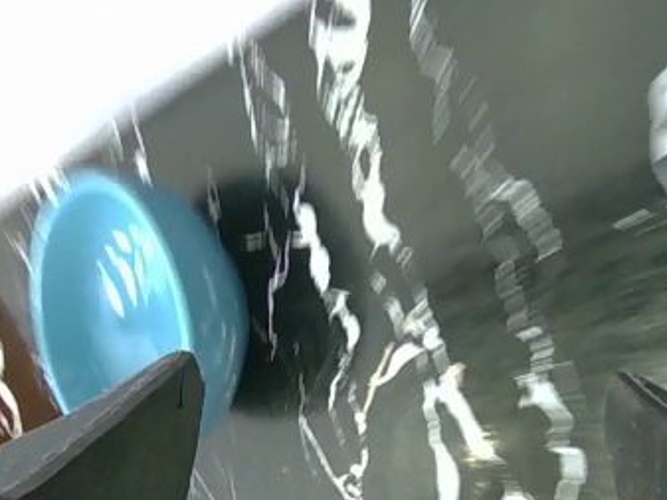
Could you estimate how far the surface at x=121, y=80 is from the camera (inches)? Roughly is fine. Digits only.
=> 12
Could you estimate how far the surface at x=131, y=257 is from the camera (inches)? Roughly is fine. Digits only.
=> 13
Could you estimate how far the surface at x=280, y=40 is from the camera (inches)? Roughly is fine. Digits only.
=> 11
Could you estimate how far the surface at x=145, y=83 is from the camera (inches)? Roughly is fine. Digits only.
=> 13
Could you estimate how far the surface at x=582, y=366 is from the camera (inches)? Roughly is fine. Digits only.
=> 8
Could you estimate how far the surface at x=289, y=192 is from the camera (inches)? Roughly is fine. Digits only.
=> 11
